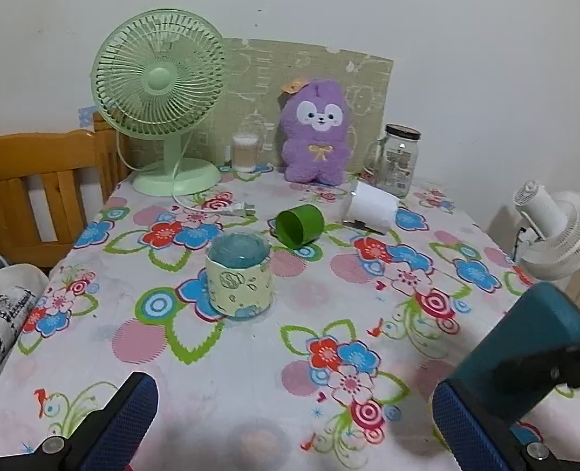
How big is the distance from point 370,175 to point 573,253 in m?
0.574

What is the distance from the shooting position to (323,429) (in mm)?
224

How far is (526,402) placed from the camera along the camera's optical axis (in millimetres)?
130

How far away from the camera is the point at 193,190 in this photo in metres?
0.586

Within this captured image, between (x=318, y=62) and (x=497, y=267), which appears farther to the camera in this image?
(x=318, y=62)

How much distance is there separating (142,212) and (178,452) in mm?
401

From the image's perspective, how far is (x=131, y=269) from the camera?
37.8 centimetres

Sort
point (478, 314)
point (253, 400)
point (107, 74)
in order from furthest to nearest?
point (107, 74), point (478, 314), point (253, 400)

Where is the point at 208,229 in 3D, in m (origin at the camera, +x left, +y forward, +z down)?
(0.119, 0.478, -0.011)

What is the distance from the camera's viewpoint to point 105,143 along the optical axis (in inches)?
24.25

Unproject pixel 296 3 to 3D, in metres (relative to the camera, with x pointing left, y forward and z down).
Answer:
(-0.012, 0.573, -0.491)

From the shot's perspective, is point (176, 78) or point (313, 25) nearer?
point (176, 78)

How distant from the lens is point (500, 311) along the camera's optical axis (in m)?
0.370

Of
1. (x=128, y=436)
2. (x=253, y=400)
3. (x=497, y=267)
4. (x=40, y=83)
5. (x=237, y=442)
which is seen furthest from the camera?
(x=40, y=83)

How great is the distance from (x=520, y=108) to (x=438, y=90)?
0.960 ft

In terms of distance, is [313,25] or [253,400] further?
[313,25]

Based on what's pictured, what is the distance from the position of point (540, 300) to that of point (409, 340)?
0.196 metres

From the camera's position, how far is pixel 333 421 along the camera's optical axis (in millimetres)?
233

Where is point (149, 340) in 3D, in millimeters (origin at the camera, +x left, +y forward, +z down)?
(135, 285, 97)

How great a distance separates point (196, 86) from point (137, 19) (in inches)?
5.98

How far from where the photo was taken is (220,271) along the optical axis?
0.295 metres

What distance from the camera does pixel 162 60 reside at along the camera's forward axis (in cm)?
41.8

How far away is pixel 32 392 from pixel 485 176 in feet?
3.468
